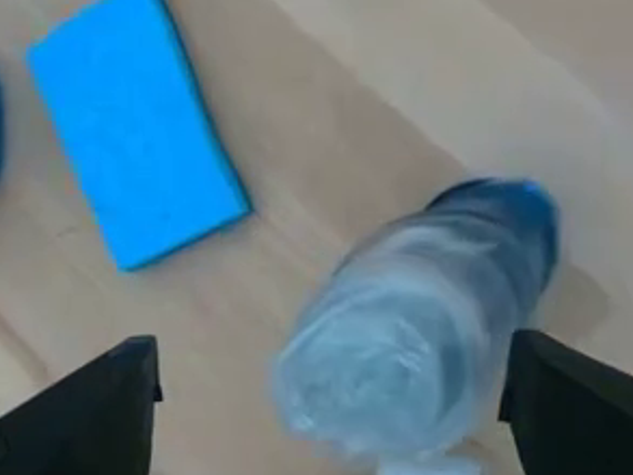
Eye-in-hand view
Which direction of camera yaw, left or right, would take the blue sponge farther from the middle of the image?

right

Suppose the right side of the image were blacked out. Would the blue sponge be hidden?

no

